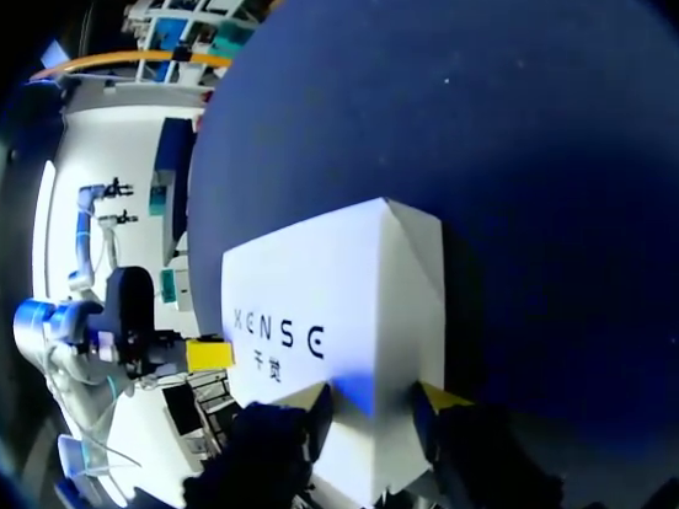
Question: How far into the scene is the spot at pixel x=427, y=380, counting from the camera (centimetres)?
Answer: 10.4 centimetres

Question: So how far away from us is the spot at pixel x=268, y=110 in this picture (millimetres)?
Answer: 264 millimetres

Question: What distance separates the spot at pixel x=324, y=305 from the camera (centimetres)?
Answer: 10.8 centimetres

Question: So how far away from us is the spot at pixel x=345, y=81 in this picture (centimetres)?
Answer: 16.9 centimetres

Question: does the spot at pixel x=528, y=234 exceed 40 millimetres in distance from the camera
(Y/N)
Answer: Y

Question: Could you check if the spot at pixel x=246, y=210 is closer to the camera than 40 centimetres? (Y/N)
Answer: Y

